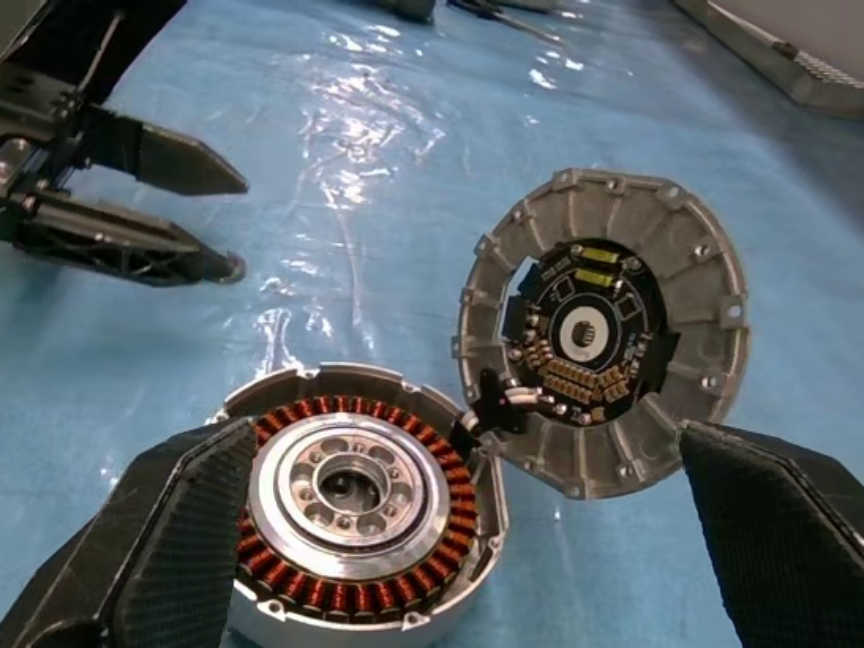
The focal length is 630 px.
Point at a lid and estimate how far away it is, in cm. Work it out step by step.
Location: (616, 340)
Edge pixels: (582, 497), (621, 174)
Size in the image = √((621 − 582)² + (497 − 174)²) = 325 px
Physical size ≈ 8.8 cm
Distance from the camera = focal length × physical size ÷ size in the image = 630 × 8.8 ÷ 325 = 17.1 cm
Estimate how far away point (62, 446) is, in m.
0.217
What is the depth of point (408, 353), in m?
0.280
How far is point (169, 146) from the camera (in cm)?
28.1
